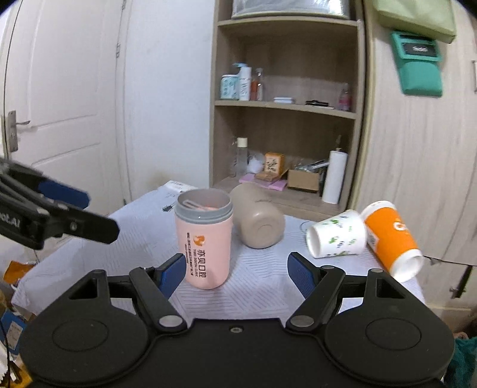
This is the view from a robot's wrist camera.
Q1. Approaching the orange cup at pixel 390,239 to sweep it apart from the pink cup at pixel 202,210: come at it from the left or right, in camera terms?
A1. left

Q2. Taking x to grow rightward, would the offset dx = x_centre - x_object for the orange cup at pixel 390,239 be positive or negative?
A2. negative

